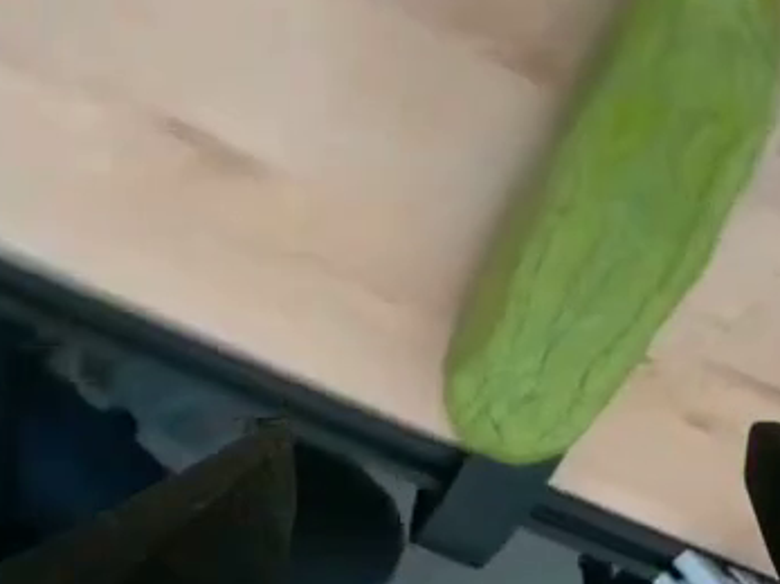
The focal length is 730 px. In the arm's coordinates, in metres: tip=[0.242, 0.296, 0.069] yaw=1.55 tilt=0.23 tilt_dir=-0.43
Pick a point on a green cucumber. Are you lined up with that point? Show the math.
Green cucumber: at (639, 174)
Where the gripper would land: (537, 245)
Error right in the image ≈ 0.021 m
Error up in the image ≈ 0.018 m
Image right, in the arm's axes = (cos(yaw), sin(yaw)) = (cos(1.55), sin(1.55)) = (0.021, 1.000)
Image up, in the arm's axes = (-sin(yaw), cos(yaw)) = (-1.000, 0.021)
Move = error right * image right + error up * image up = 0.021 * (0.021, 1.000) + 0.018 * (-1.000, 0.021) = (-0.018, 0.021) m
Goal = tip + move = (0.242, 0.296) + (-0.018, 0.021) = (0.224, 0.317) m
Length of the move = sqrt((-0.018)^2 + 0.021^2) = 0.028 m
Lined up (within 0.02 m)? 0.028 >= 0.02, so no
